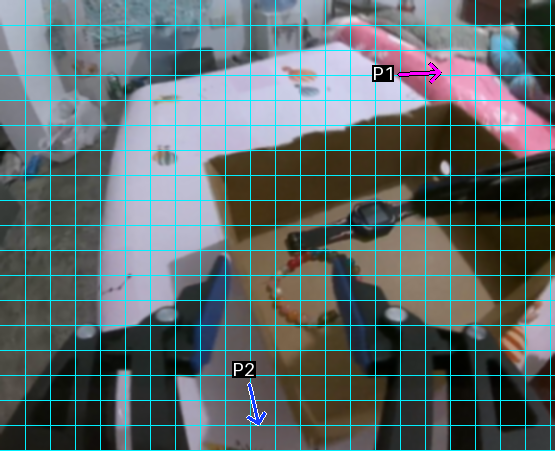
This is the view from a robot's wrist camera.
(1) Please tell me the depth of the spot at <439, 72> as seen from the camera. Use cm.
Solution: About 48.0 cm.
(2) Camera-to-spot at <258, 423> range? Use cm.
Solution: 20.2 cm from the camera.
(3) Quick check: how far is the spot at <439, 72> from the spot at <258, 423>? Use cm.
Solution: About 69.4 cm.
